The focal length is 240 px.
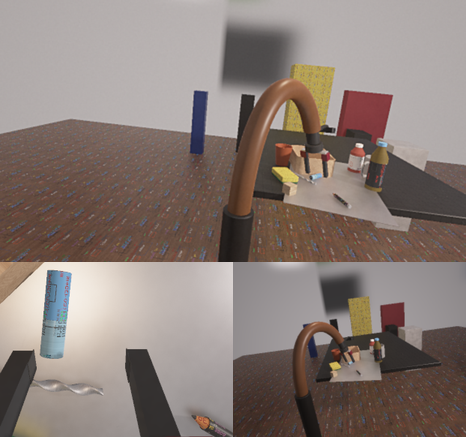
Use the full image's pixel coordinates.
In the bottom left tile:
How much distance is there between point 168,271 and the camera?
0.659ft

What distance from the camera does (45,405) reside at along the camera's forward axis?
206mm

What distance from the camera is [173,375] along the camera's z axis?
0.23 m

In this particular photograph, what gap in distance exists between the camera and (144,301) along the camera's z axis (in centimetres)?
20.3

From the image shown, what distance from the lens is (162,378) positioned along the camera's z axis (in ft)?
0.73

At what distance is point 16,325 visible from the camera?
7.27 inches

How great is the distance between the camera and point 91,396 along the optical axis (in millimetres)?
213

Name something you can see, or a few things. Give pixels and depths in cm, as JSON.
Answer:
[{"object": "battery", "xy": [55, 314], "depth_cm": 17.2}]

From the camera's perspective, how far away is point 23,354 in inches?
6.26
